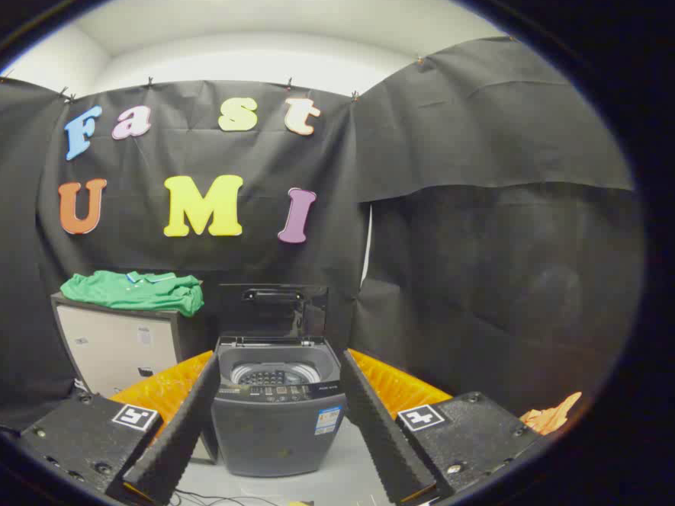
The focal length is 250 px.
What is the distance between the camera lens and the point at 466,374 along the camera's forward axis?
641 millimetres

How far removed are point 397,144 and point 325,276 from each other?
75.9cm

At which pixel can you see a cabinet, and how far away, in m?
(117, 348), 0.363 m

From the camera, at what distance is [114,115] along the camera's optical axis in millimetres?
634

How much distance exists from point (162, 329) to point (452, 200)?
0.932 meters

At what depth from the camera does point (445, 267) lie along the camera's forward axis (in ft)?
2.583

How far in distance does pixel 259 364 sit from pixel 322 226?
75.2 centimetres

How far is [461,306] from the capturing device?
71.4 cm

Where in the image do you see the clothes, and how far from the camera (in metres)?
(136,291), 0.447 metres

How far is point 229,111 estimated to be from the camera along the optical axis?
90.8 cm

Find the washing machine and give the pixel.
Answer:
[278,416]

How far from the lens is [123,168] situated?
2.400 ft

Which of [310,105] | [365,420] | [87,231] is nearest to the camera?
[365,420]

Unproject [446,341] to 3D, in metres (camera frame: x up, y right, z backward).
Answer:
(-0.340, 0.398, -0.743)

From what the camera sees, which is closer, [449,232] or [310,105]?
[449,232]

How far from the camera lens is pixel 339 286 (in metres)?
1.172

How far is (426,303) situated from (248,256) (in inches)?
30.45

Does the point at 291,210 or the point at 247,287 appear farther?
the point at 291,210

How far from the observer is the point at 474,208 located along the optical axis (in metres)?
0.679

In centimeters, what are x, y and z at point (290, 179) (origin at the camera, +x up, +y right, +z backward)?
(39.0, -20.1, -107.2)
